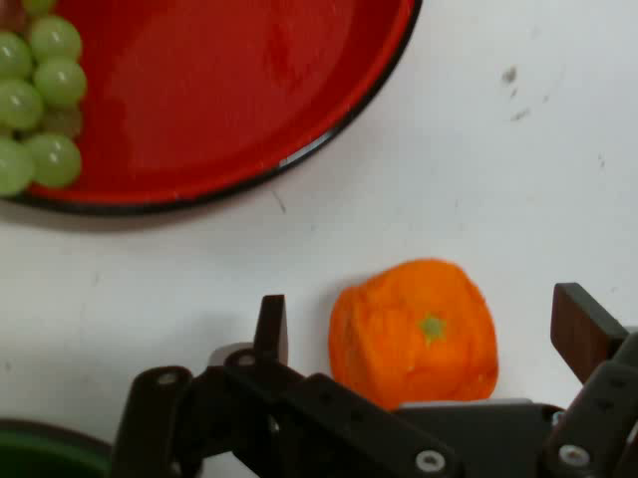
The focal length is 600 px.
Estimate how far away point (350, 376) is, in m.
0.194
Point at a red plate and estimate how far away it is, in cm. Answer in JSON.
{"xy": [240, 90], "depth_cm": 24.7}
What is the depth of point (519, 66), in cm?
26.1
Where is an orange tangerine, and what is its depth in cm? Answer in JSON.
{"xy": [418, 332], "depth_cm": 18.1}
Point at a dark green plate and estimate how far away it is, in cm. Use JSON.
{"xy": [40, 457], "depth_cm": 18.8}
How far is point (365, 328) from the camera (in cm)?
18.3
